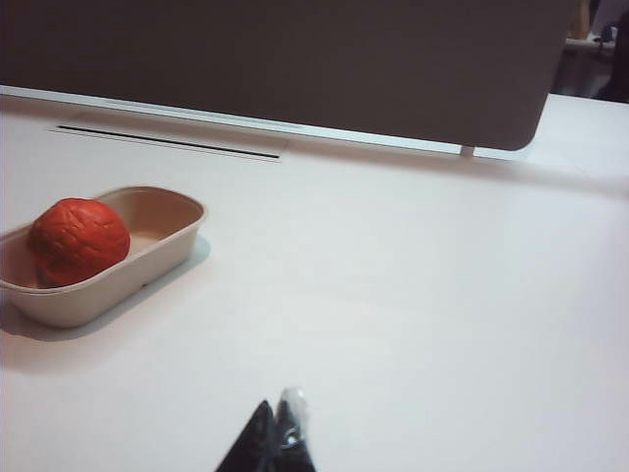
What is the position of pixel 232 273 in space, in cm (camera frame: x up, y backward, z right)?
(-3.6, -43.6, -7.9)

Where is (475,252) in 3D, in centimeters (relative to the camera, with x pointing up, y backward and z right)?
(-1.9, -51.0, 18.3)

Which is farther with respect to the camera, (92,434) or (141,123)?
(141,123)

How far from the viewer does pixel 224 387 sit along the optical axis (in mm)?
317

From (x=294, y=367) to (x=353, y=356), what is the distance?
4.7 centimetres

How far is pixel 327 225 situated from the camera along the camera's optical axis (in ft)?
1.751

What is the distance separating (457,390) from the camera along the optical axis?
1.090 ft

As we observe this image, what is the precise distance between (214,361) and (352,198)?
33.1 centimetres

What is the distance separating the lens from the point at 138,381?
0.316 metres

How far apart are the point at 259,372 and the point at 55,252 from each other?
0.603ft

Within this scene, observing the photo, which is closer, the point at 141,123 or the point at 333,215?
the point at 333,215

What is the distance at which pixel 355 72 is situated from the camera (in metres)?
0.743

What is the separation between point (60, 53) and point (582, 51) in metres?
3.650

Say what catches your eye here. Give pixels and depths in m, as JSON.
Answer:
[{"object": "lunchbox", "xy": [147, 258], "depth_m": 0.372}, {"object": "orange", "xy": [78, 239], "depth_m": 0.354}]

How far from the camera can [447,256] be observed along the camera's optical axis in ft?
1.634

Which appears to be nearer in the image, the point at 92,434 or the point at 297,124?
the point at 92,434

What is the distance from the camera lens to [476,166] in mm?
759

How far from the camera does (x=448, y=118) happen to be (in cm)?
76.5
